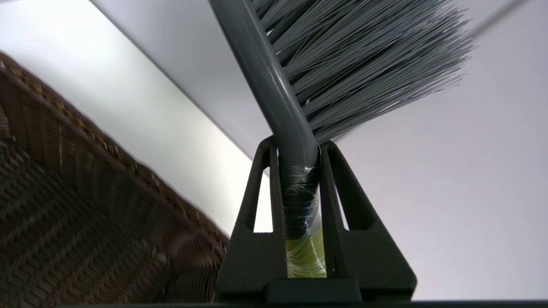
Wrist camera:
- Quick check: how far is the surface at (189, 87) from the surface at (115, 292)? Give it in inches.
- 10.7in
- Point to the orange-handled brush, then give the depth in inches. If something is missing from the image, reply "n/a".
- n/a
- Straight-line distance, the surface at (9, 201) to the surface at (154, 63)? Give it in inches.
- 10.0in
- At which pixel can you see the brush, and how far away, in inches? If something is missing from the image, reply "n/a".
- (290, 119), 4.2in
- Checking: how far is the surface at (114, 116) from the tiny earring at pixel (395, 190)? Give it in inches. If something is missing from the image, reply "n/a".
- n/a
